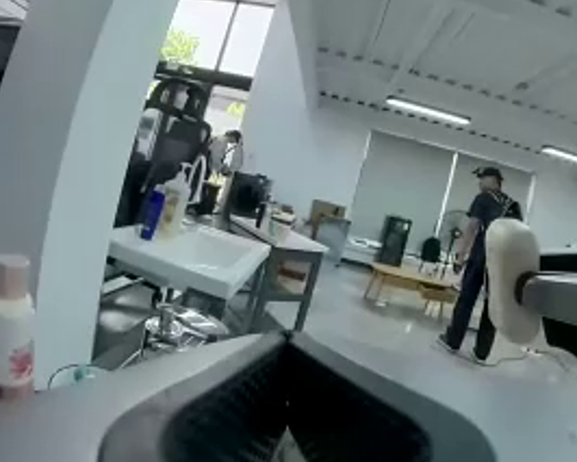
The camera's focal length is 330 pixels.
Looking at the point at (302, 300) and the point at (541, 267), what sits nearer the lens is the point at (541, 267).
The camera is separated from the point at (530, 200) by 5.1 metres.
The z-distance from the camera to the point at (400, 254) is 5.3 metres.
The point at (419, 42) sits 2.6 metres from the camera.
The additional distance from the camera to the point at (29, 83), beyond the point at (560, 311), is 0.3 metres.
